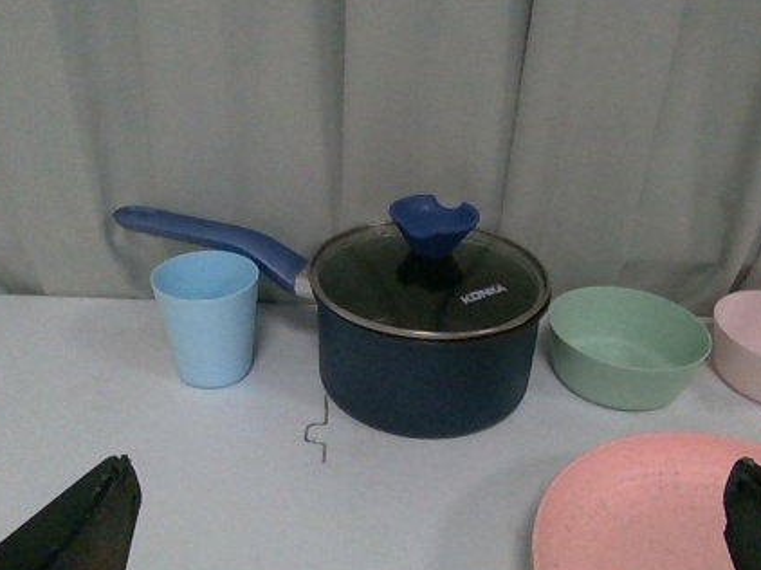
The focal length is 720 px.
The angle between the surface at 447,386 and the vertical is 6 degrees.
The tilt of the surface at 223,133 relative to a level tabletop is 84 degrees.
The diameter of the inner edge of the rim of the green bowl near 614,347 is 11.4 cm.
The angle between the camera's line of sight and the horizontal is 28 degrees.
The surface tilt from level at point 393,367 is 83 degrees.
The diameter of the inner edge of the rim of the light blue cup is 6.8 cm.
